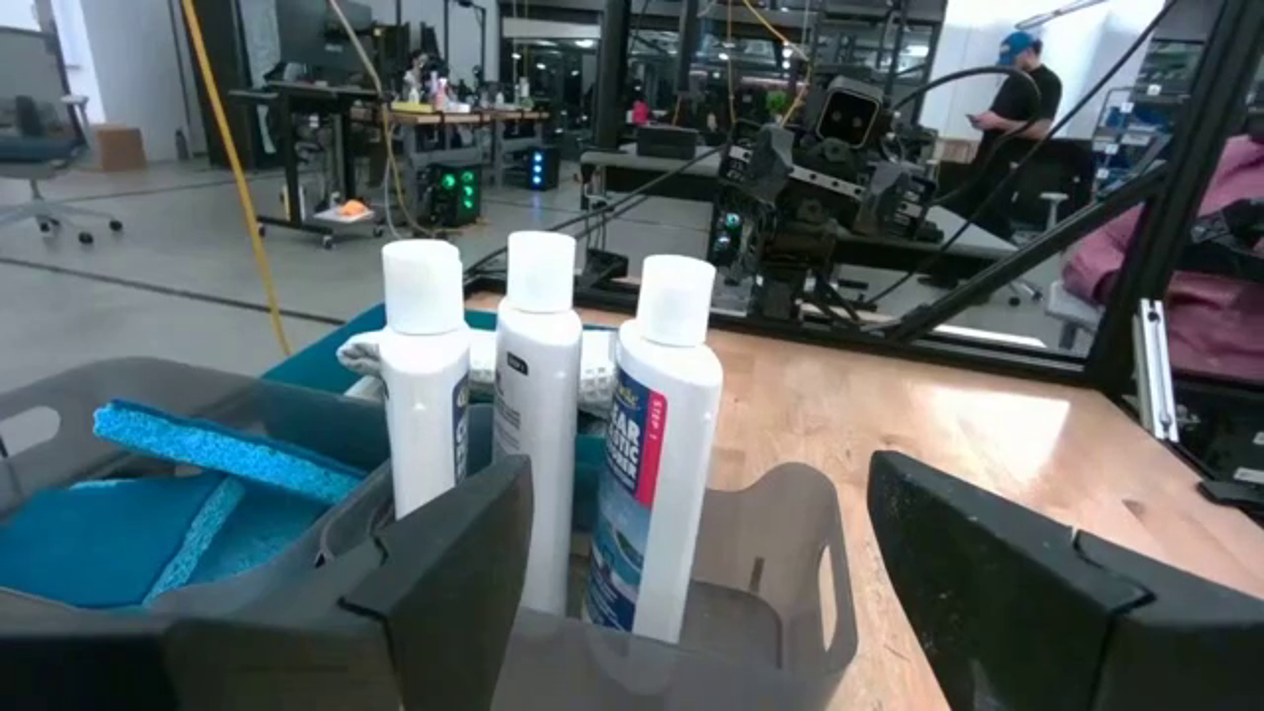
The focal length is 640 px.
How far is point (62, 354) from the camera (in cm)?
232.2
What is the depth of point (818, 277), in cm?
74.8
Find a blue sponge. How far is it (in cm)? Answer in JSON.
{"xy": [194, 443], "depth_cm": 26.8}
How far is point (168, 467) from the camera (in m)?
0.348
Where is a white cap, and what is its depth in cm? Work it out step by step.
Location: (678, 277)
Edge pixels: (669, 345), (680, 257)
Apparent size = √((680 − 669)² + (345 − 257)²) = 89 px
Real size ≈ 3.4 cm
Distance from the camera = focal length × real size ÷ apparent size = 640 × 3.4 ÷ 89 = 24.4 cm
